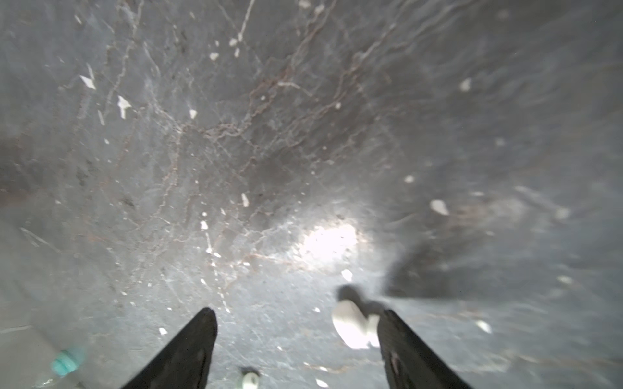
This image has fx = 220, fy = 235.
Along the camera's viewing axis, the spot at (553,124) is six centimetres out.
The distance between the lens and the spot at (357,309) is eleven centimetres.
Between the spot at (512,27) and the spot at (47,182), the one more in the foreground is the spot at (512,27).
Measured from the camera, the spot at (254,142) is ten centimetres away.
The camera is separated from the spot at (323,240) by ten centimetres.
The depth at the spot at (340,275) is eleven centimetres.
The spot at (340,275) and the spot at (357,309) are two centimetres apart.
